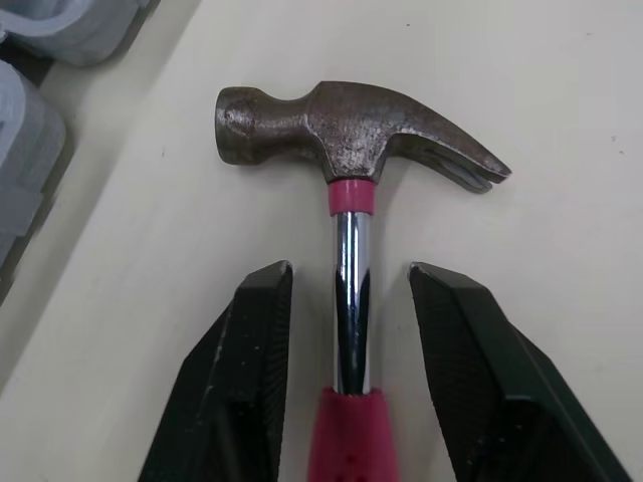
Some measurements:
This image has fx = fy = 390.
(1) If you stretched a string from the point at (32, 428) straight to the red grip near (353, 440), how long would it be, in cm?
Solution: 8.6cm.
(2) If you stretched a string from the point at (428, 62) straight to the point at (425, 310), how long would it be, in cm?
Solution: 7.4cm.
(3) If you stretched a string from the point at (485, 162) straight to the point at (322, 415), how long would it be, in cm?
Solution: 7.4cm.
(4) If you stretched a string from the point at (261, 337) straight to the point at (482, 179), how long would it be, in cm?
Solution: 7.2cm.
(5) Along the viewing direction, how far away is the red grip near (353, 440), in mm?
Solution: 89mm.
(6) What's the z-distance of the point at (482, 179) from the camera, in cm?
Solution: 10.2cm.
